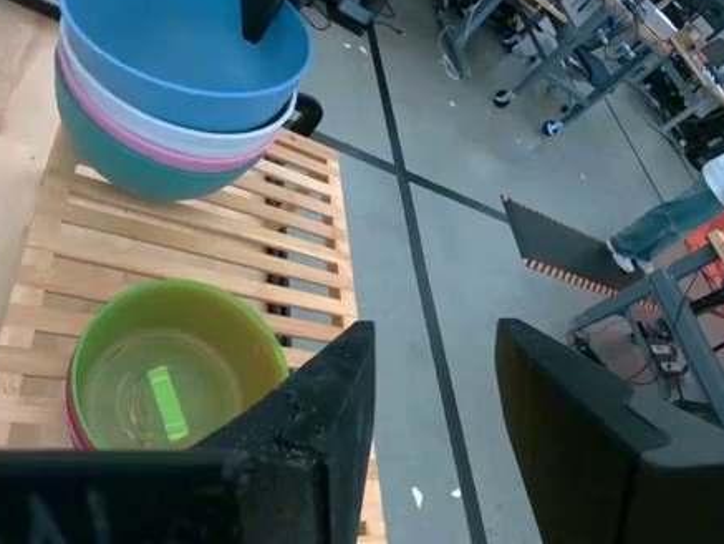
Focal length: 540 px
To sit in the horizontal centre of the image, should the teal bowl at (156,181) move right or left? Right.
If the gripper's fingertips can travel only 0.1 m, is the white bowl at (193,143) out of reach? True or false? True.
